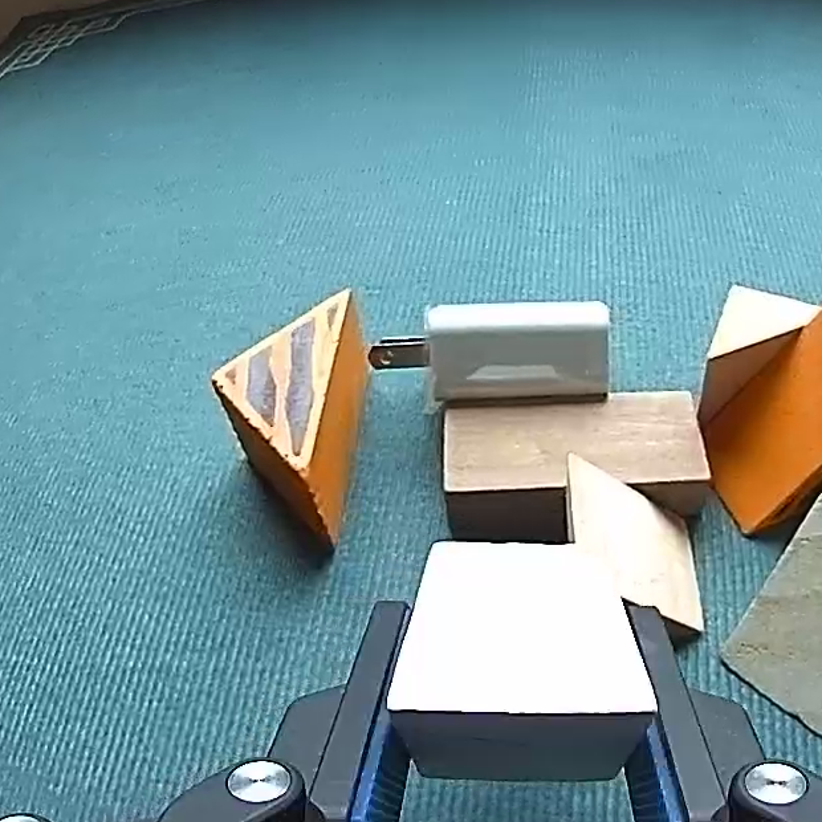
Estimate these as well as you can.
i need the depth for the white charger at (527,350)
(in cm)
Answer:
18.9
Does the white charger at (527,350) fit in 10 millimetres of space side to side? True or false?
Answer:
false
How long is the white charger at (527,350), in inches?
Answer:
2.3
